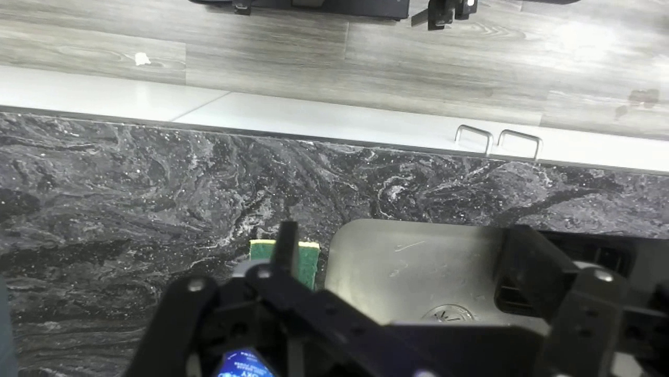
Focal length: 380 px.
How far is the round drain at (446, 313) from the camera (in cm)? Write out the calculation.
Physical size ≈ 8.7 cm
Endpoints: (426, 313), (471, 313)
Size in pixels = 471 - 426 = 45 px
Depth = focal length × physical size / size in pixels = 380 × 8.7 / 45 = 73.5 cm
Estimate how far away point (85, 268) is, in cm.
43.9
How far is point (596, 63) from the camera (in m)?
1.400
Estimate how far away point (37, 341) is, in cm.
46.1
